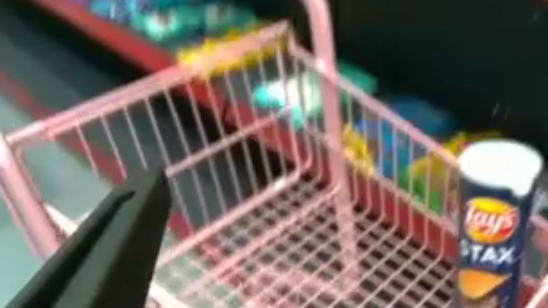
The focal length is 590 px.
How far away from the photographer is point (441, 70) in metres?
1.067

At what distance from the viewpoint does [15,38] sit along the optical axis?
2306 millimetres

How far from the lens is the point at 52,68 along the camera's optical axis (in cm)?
212.8

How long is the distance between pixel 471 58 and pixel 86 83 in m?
1.406

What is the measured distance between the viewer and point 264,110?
3.523 ft

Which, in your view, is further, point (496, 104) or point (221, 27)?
point (221, 27)

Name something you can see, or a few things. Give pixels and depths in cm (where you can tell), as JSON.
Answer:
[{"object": "cart", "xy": [52, 117]}, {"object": "can", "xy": [489, 242], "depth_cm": 48.6}]

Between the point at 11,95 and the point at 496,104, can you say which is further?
the point at 11,95

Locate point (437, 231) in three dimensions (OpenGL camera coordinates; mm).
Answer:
(246, -115, -824)

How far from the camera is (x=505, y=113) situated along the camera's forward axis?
39.44 inches

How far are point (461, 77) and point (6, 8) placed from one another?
201.0cm

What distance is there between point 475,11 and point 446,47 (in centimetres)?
9.0

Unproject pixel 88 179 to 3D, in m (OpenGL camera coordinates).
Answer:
(-0.526, -0.083, -1.787)

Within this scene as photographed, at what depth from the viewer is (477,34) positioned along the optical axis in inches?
38.83

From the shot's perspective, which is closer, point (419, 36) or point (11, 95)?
point (419, 36)

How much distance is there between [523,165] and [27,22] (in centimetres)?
226.3

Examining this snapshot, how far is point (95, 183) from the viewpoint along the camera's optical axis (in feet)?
5.804

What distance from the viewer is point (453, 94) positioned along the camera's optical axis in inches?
42.00
